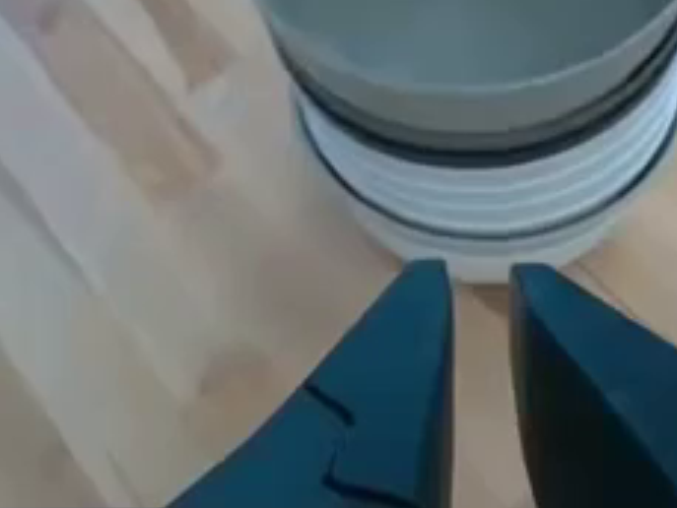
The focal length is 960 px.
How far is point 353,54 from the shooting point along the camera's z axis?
1.224ft

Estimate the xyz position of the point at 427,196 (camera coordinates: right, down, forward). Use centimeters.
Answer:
(3.3, -2.2, 35.2)

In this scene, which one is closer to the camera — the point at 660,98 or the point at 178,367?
the point at 660,98

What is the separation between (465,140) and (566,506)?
23.2cm

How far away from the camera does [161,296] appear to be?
0.459 m

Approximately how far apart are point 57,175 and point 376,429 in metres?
0.456

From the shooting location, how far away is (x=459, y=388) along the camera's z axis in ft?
1.380

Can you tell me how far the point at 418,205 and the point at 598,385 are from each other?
0.283 m

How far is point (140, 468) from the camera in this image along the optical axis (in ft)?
1.392

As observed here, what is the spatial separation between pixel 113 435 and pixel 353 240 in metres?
0.135

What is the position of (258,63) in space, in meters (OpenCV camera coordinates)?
(-0.042, -0.103, 0.514)

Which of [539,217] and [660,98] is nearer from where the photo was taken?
[660,98]

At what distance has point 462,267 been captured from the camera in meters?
0.405

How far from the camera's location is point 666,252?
0.435m

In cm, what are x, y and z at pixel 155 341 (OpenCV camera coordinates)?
(-8.1, 3.8, 45.0)

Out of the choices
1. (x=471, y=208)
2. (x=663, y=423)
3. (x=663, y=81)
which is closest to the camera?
(x=663, y=423)

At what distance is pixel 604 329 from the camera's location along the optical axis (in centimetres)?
8.6

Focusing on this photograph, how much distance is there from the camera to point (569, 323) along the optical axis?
0.089 meters

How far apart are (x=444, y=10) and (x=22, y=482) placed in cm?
26.6

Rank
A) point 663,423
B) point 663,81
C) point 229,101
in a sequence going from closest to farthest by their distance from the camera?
point 663,423, point 663,81, point 229,101

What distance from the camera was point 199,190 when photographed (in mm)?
483

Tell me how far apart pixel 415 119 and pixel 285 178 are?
18.1cm

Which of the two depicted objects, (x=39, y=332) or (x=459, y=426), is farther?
(x=39, y=332)
